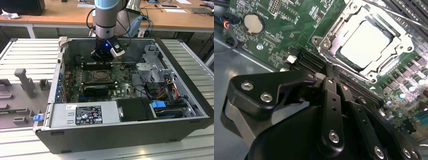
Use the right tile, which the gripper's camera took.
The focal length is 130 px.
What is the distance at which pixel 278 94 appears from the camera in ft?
0.248

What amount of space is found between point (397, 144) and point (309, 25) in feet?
0.436

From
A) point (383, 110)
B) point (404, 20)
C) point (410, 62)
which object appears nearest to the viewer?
point (404, 20)

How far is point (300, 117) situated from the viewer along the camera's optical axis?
0.073 metres

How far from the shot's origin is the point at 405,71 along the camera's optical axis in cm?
16.2

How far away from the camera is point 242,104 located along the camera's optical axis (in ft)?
0.215

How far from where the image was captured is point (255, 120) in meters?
0.066

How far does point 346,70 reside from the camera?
0.171 m

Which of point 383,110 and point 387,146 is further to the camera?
point 383,110

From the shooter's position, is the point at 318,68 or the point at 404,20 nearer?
the point at 404,20

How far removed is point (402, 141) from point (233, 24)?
0.184 m

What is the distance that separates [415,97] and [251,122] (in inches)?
8.36

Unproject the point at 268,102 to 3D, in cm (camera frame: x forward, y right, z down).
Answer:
(6.8, -2.6, 1.2)

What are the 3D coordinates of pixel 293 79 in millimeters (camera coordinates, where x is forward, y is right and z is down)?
(95, -19, 0)

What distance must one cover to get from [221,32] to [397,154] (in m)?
0.214

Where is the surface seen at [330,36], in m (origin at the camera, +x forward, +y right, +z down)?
(0.146, 0.011, -0.047)

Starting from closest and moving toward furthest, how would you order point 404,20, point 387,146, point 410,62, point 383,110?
point 387,146 < point 404,20 < point 410,62 < point 383,110

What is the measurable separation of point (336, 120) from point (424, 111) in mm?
198

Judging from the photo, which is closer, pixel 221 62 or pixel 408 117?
pixel 221 62

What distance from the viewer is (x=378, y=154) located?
63 mm

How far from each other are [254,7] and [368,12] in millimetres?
117

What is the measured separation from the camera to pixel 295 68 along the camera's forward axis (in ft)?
0.560

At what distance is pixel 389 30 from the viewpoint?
13.7 centimetres
